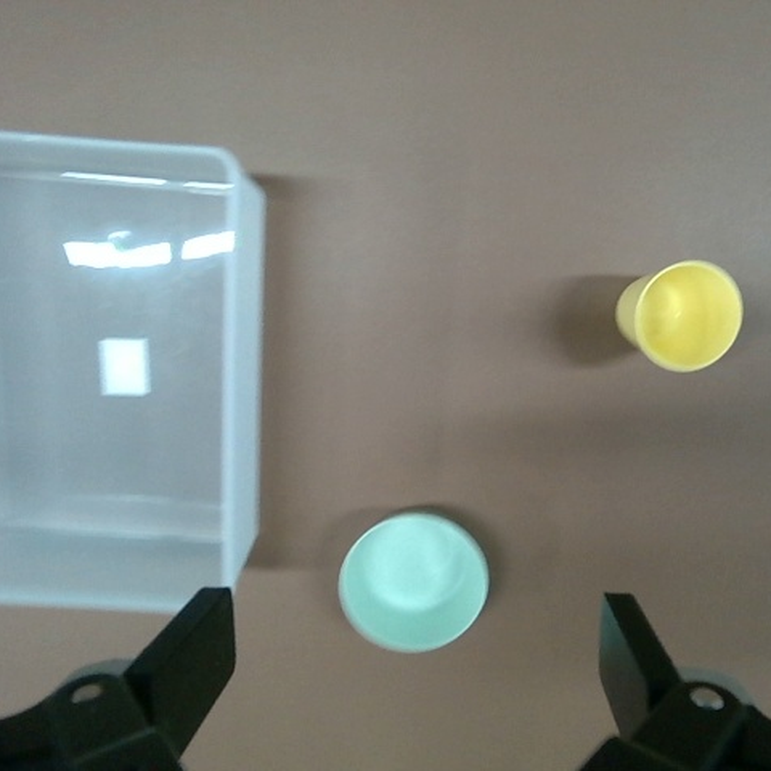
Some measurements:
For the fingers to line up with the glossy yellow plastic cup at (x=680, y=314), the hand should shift 0.192 m to the right.
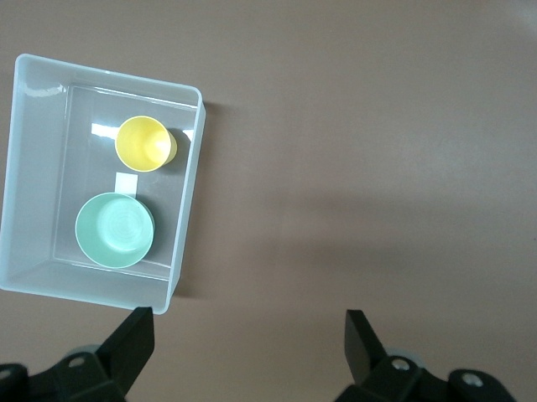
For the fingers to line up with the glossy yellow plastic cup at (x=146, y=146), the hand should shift 0.193 m to the left.
